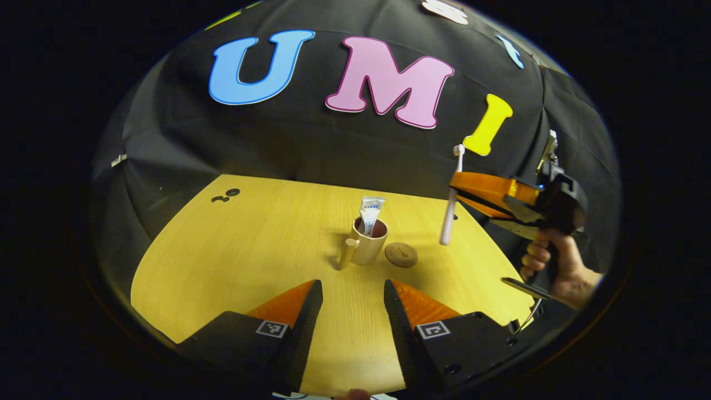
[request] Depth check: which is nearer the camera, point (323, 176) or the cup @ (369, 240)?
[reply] cup @ (369, 240)
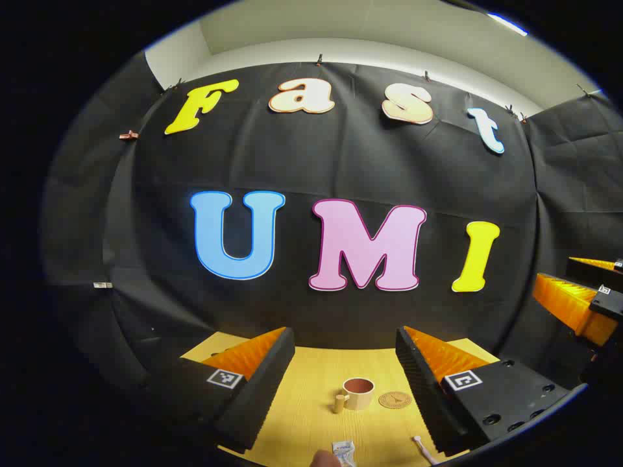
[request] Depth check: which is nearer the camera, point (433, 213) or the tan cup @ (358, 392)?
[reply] tan cup @ (358, 392)
